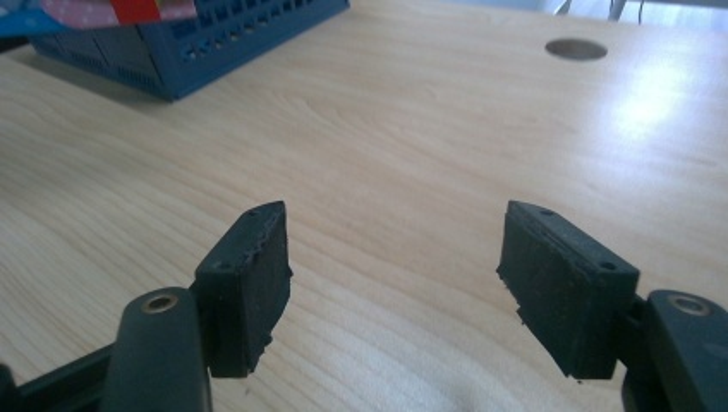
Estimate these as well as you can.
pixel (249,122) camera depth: 27.6 cm
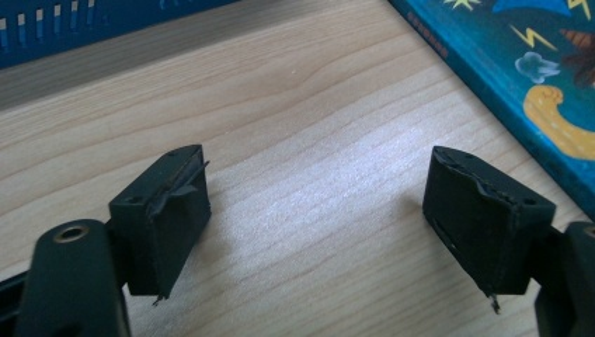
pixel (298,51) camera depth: 13.8 cm
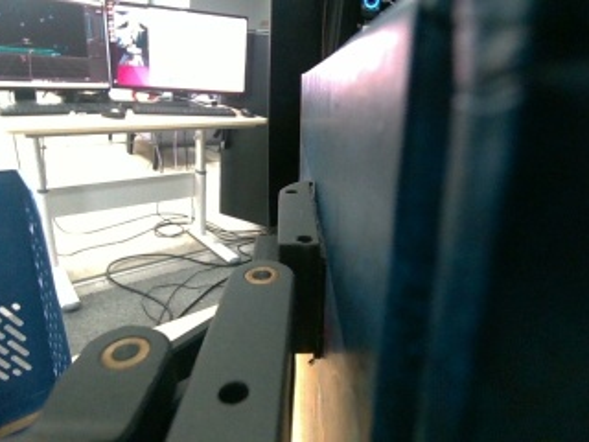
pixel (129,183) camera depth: 197.7 cm
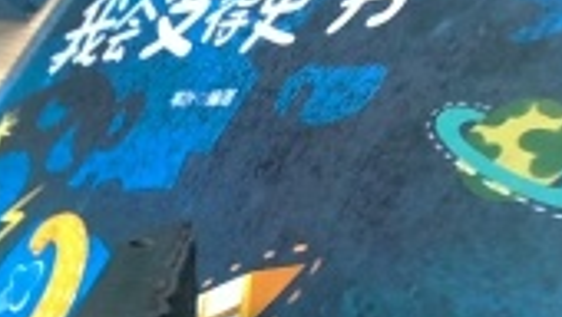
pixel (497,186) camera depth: 9.1 cm
